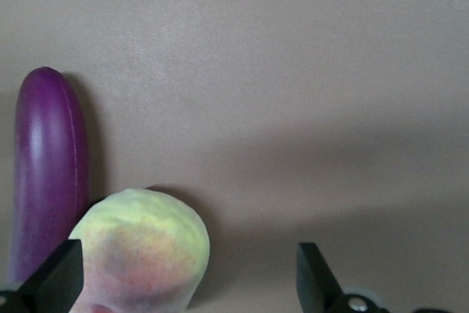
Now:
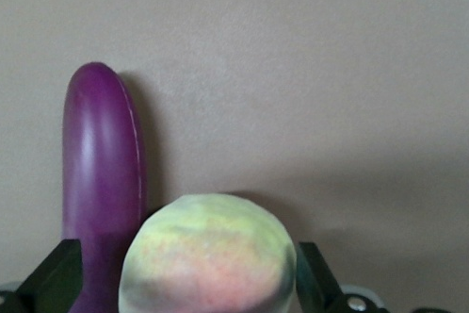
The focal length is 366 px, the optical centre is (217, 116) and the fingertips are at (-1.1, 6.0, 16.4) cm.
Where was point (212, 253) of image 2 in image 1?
[140, 245]
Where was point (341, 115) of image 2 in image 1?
[273, 111]
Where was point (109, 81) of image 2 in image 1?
[57, 85]
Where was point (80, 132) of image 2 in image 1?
[29, 130]
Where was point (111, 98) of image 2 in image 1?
[58, 100]
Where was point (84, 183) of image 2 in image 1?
[33, 174]
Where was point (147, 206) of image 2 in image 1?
[91, 192]
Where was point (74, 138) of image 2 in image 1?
[24, 135]
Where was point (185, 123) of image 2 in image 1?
[130, 121]
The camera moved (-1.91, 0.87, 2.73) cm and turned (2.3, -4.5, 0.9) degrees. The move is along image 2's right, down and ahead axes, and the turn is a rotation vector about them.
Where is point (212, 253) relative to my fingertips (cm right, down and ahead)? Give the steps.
Same point in image 1: (140, 245)
Lens distortion: small
Corrected for the turn = (140, 245) rotated by (-2.3, 4.5, -0.9) degrees = (171, 261)
Shift in x = 171 - 212 = -41 px
Pixels from centre = 171 - 217 = -46 px
Depth = (focal length * move right - pixels from centre * move ahead) / shift = (366 * (-1.91) - (-46) * 2.73) / (-41) = (-699.06 - (-125.58)) / (-41) = -573.48 / (-41) = 14.0 cm
Right of the camera = (x - centre x) * depth / focal length = (212 - 217) * 14.0 / 366 = -0.2 cm
Down from the camera = (y - centre y) * depth / focal length = (253 - 116) * 14.0 / 366 = 5.2 cm
From the fingertips = (right, down, depth) - fingertips = (-0.2, 5.2, 14.0) - (-1.1, 6.0, 16.4) = (0.9, -0.8, -2.4) cm
Would closing now pinch that exact spot? yes
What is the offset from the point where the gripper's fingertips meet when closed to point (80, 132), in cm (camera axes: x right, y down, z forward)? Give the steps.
Same point in image 1: (29, 130)
Lens distortion: small, but the parallax is too slight for a reliable depth
Estimated depth ≈ 17.2 cm
Right of the camera = (x - centre x) * depth / focal length = (80 - 217) * 17.2 / 366 = -6.4 cm
Down from the camera = (y - centre y) * depth / focal length = (132 - 116) * 17.2 / 366 = 0.8 cm
From the fingertips = (right, down, depth) - fingertips = (-6.4, 0.8, 17.2) - (-1.1, 6.0, 16.4) = (-5.3, -5.2, 0.8) cm
Would closing now pinch that exact spot? no
